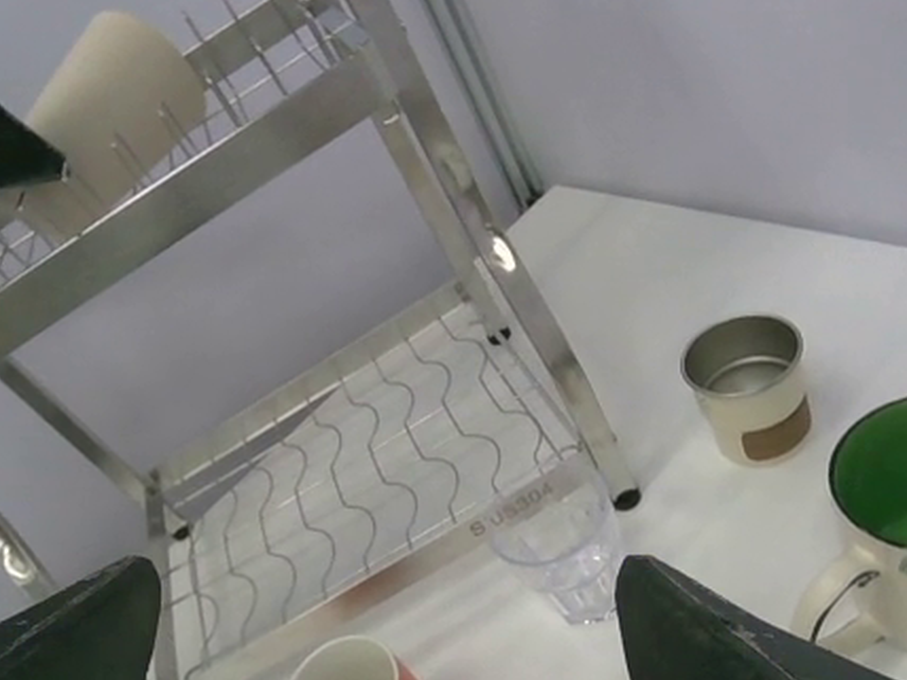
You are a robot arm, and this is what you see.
- Does the beige cup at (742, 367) span less than 3 centimeters in width? Format: JSON
- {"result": false}
- To put the beige cup where the dish rack at (361, 473) is, should it go right or left in the photo? Format: JSON
- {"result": "left"}
- The dish rack at (361, 473) stays where it is. Does the beige cup need to move up or down in the image to get there? Format: JSON
- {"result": "down"}
